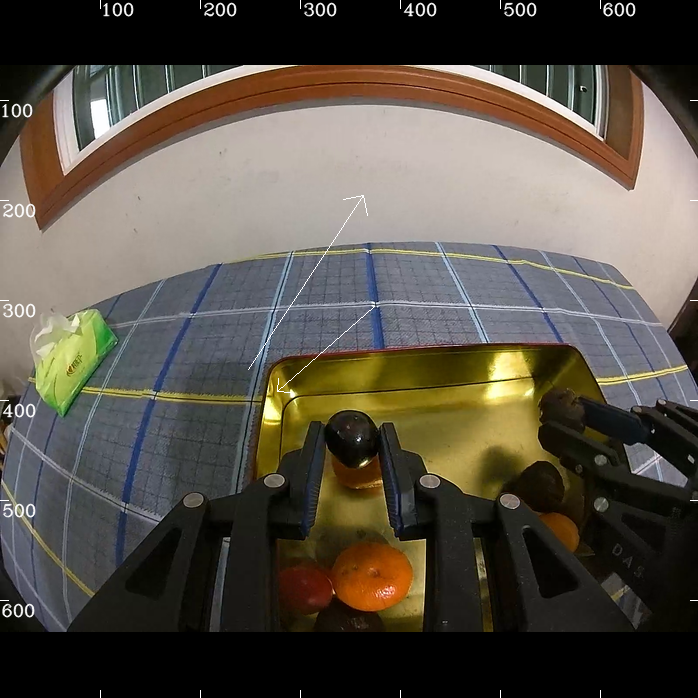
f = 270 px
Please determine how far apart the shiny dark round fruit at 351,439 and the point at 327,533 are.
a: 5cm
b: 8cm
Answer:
b
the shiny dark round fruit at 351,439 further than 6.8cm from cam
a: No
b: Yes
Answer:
b
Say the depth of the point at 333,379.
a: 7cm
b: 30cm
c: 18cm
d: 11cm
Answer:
c
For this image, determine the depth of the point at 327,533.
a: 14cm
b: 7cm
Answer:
a
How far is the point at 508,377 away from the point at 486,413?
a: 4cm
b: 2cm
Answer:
a
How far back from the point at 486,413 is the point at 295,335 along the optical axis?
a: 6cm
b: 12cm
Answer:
a
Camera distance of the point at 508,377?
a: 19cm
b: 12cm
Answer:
a
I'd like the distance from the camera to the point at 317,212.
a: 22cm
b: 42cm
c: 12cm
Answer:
b
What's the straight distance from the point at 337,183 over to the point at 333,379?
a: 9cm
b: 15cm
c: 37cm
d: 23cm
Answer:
c
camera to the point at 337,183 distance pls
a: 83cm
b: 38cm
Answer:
b
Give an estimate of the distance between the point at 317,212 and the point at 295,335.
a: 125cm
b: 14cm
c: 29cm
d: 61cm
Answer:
c
